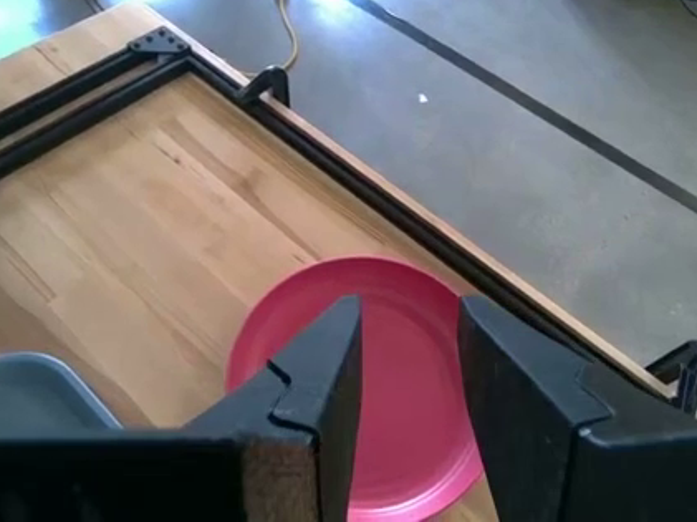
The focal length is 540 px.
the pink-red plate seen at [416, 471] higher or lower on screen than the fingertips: lower
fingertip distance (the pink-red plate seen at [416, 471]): 41.3 centimeters
